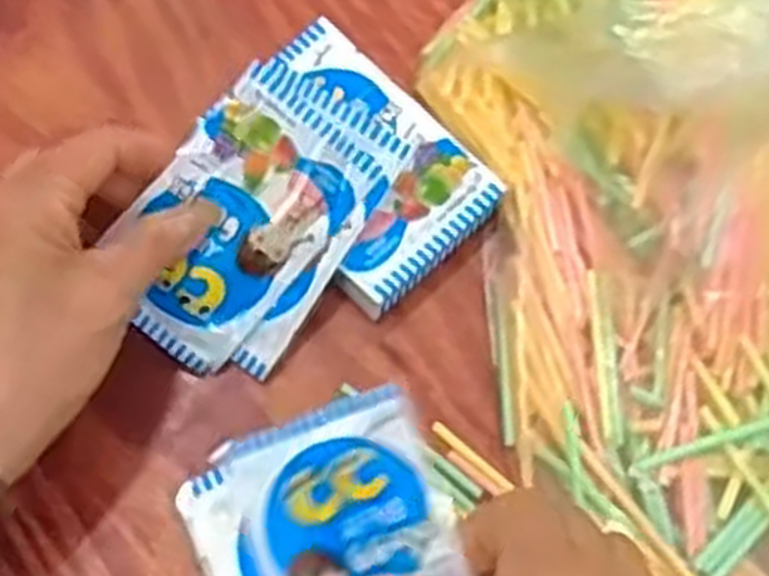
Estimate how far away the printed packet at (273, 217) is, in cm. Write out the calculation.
Edges: (345, 98), (151, 339)
True size ≈ 11.5 cm
Size in the image = √((345 − 151)² + (339 − 98)²) = 309 px
Focal length ≈ 1140 px
Distance = focal length × true size / size in the image = 1140 × 11.5 / 309 = 42.4 cm
